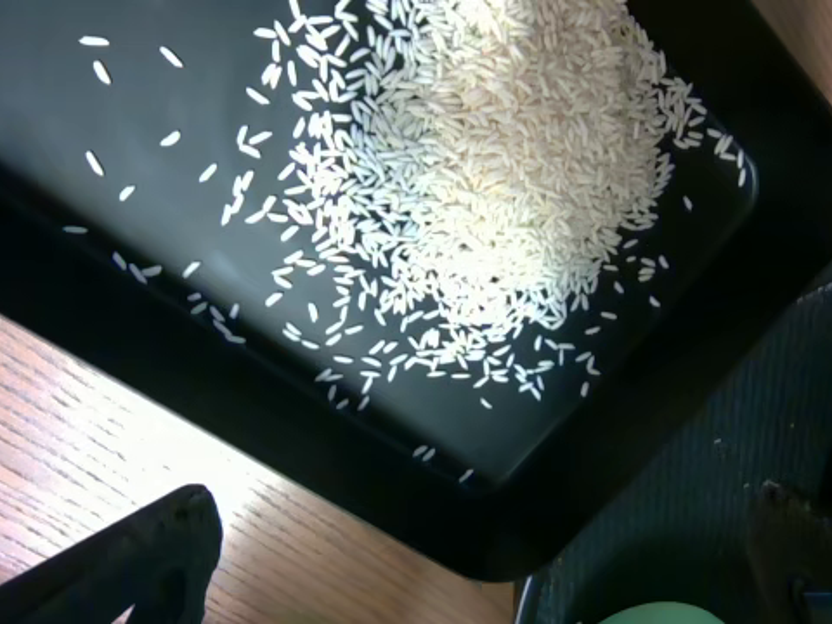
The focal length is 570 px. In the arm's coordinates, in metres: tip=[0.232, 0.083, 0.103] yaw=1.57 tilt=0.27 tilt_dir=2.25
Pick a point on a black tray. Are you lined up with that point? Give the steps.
Black tray: pixel (21, 106)
Spot straight below the gripper: (419, 319)
Offset right in the image ~ -0.110 m
Offset up in the image ~ 0.070 m
Image right, in the arm's axes = (cos(yaw), sin(yaw)) = (cos(1.57), sin(1.57)) = (0.001, 1.000)
Image up, in the arm's axes = (-sin(yaw), cos(yaw)) = (-1.000, 0.001)
Move = offset right * image right + offset up * image up = -0.110 * (0.001, 1.000) + 0.070 * (-1.000, 0.001) = (-0.070, -0.110) m
Goal = tip + move = (0.232, 0.083) + (-0.070, -0.110) = (0.162, -0.027) m
Length of the move = sqrt((-0.070)**2 + (-0.110)**2) = 0.130 m
Lined up (within 0.02 m)? 0.130 >= 0.02, so no
